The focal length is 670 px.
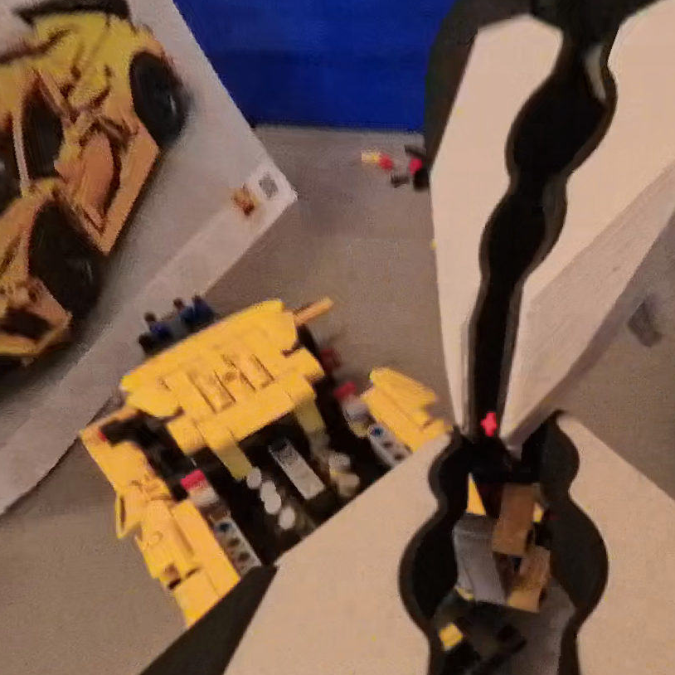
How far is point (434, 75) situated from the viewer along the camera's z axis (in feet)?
0.58

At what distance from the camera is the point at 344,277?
0.42 meters

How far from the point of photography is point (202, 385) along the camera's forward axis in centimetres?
26.9

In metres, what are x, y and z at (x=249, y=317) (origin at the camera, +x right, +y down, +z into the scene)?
(-0.031, -0.004, 0.292)

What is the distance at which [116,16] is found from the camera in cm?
41.5

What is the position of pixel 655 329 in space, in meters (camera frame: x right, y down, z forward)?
(0.075, -0.002, 0.150)

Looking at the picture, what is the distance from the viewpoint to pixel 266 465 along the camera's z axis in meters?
0.27

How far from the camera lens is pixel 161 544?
0.24m

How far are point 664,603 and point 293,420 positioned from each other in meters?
0.21

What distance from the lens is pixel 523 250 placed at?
0.14m

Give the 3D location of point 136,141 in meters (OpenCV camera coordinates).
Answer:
(-0.094, -0.092, 0.417)

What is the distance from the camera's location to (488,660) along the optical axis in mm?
201

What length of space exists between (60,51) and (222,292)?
125 millimetres

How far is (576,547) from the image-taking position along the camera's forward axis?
97 millimetres
